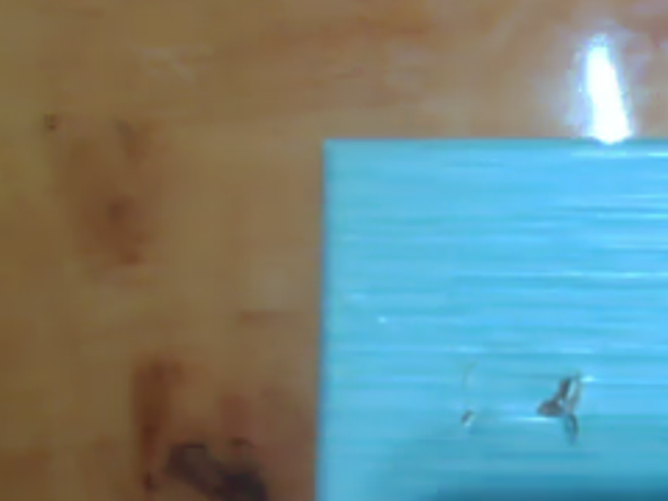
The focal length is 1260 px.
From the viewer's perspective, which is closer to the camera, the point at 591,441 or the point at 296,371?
the point at 591,441

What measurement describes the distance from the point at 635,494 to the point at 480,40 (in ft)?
0.67

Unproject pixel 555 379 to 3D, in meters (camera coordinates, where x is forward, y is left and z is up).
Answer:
(0.175, -0.031, -0.018)

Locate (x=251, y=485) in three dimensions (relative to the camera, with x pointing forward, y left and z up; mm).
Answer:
(358, 22, -65)

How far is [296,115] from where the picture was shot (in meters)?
0.36

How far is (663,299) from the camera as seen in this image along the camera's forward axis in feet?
0.56

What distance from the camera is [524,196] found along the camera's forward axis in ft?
0.58

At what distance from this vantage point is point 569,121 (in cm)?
34.7

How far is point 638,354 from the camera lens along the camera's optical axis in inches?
6.79

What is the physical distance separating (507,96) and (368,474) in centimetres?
19.1

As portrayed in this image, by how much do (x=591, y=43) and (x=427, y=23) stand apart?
1.83 inches

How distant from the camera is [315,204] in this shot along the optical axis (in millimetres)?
358

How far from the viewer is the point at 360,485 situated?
0.594 ft

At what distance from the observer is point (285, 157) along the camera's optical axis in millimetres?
360

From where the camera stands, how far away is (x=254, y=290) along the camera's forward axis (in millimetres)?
360

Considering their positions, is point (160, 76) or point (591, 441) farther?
point (160, 76)

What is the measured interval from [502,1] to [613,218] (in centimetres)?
19.0

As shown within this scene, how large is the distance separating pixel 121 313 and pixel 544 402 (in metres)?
0.21

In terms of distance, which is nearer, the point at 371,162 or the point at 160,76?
the point at 371,162

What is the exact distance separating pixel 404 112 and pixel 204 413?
10.1 cm

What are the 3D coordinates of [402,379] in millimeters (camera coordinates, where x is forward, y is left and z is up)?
(180, -10, -18)
